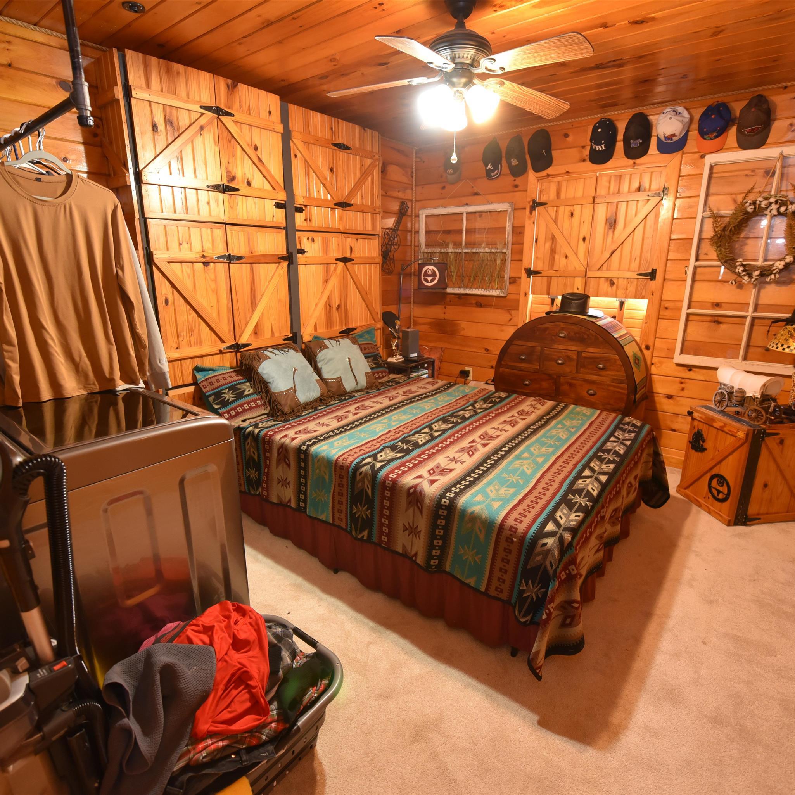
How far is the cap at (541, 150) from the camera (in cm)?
349.1
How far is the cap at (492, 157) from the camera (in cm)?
361.1
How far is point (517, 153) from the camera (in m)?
3.428
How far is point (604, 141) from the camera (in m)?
3.049
